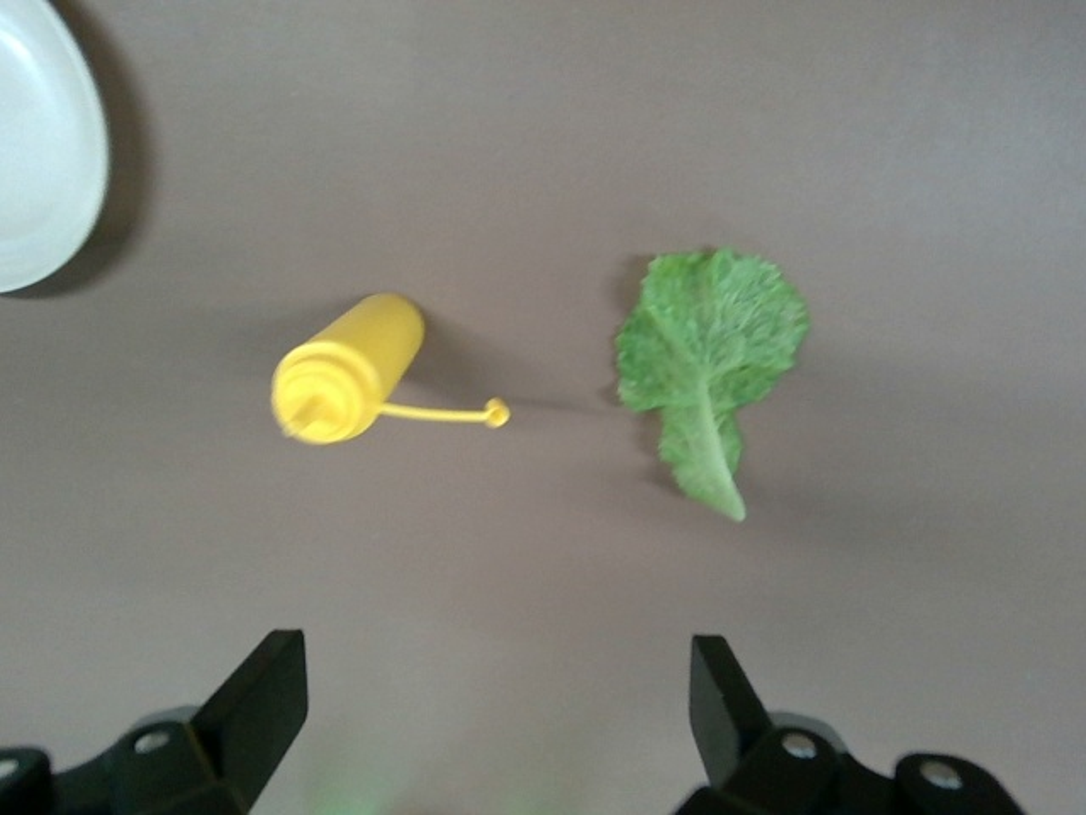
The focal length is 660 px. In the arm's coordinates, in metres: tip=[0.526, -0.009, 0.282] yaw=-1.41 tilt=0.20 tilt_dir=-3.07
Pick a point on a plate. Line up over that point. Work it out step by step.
Plate: pixel (55, 145)
Going straight down, the gripper lands at: (534, 365)
Error right in the picture ≈ -0.281 m
Error up in the picture ≈ 0.139 m
Picture right, in the arm's axes = (cos(yaw), sin(yaw)) = (cos(-1.41), sin(-1.41)) = (0.160, -0.987)
Picture up, in the arm's axes = (-sin(yaw), cos(yaw)) = (0.987, 0.160)
Move = error right × picture right + error up × picture up = -0.281 × (0.160, -0.987) + 0.139 × (0.987, 0.160) = (0.092, 0.300) m
Target = tip + move = (0.526, -0.009) + (0.092, 0.300) = (0.618, 0.291) m
Distance to move = √(0.092² + 0.300²) = 0.314 m
Lined up to begin with (within 0.02 m)? 0.314 ≥ 0.02, so no
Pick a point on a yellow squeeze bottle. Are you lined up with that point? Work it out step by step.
Yellow squeeze bottle: pixel (333, 382)
Going straight down, the gripper lands at: (534, 365)
Error right in the picture ≈ -0.082 m
Error up in the picture ≈ 0.032 m, after correcting for the viewing angle (in raw pixels, the point is below the landing spot)
Picture right, in the arm's axes = (cos(yaw), sin(yaw)) = (cos(-1.41), sin(-1.41)) = (0.160, -0.987)
Picture up, in the arm's axes = (-sin(yaw), cos(yaw)) = (0.987, 0.160)
Move = error right × picture right + error up × picture up = -0.082 × (0.160, -0.987) + 0.032 × (0.987, 0.160) = (0.018, 0.086) m
Target = tip + move = (0.526, -0.009) + (0.018, 0.086) = (0.544, 0.077) m
Distance to move = √(0.018² + 0.086²) = 0.088 m
Lined up (within 0.02 m)? 0.088 ≥ 0.02, so no
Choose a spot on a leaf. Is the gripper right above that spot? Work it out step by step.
Leaf: pixel (715, 330)
Going straight down, the gripper lands at: (534, 365)
Error right in the picture ≈ 0.113 m
Error up in the picture ≈ 0.027 m
Picture right, in the arm's axes = (cos(yaw), sin(yaw)) = (cos(-1.41), sin(-1.41)) = (0.160, -0.987)
Picture up, in the arm's axes = (-sin(yaw), cos(yaw)) = (0.987, 0.160)
Move = error right × picture right + error up × picture up = 0.113 × (0.160, -0.987) + 0.027 × (0.987, 0.160) = (0.045, -0.107) m
Target = tip + move = (0.526, -0.009) + (0.045, -0.107) = (0.571, -0.116) m
Distance to move = √(0.045² + (-0.107)²) = 0.116 m
Lined up (within 0.02 m)? 0.116 ≥ 0.02, so no
